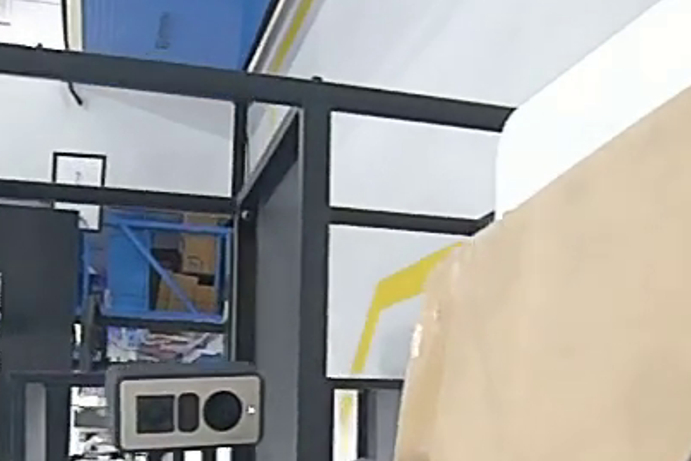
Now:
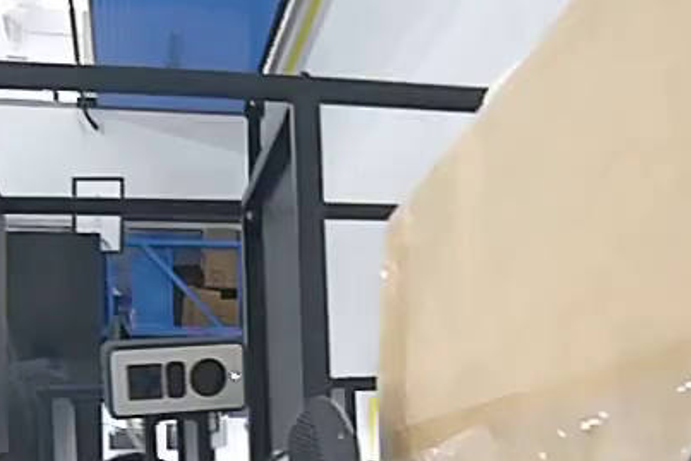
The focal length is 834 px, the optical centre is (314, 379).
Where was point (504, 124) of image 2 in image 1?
[579, 191]
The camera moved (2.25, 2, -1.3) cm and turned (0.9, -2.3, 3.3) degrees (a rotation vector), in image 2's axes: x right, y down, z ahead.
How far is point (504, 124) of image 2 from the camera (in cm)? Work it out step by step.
Match in image 1: (579, 191)
Lens distortion: small
Corrected for the turn = (579, 191) rotated by (-0.9, 2.3, -3.3) degrees = (604, 186)
Disparity in x = 604 - 504 = 100 px
Pixels from centre = 604 - 314 = 290 px
Depth = (focal length · move right - pixels from centre · move ahead) / disparity = (834 · 2.25 - 290 · (-1.3)) / 100 = (1876.5 - (-377)) / 100 = 2253.5 / 100 = 22.5 cm
